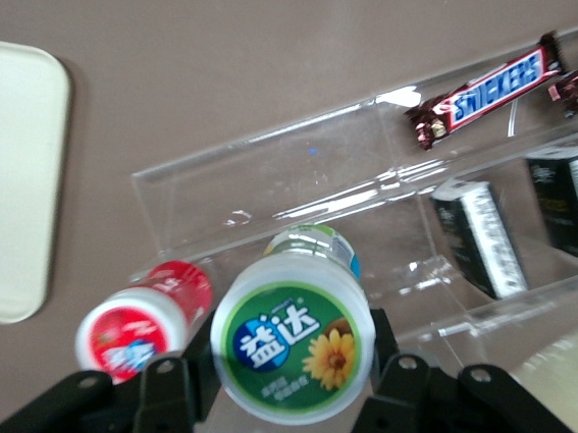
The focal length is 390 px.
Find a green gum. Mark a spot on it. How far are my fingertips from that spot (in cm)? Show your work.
Where the fingertips would meet: at (300, 324), depth ~ 15.5 cm
Green gum: at (293, 347), depth ~ 12.3 cm
Forward = object depth - fingertip depth = 12.3 - 15.5 = -3.2 cm
Right of the fingertips ~ 0.0 cm
Down from the fingertips ~ -0.4 cm
Total distance = sqrt(forward**2 + right**2 + down**2) = sqrt((-3.2)**2 + 0.0**2 + (-0.4)**2) = 3.2 cm
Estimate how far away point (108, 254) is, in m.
0.385
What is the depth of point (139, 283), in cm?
24.2
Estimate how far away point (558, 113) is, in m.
0.370
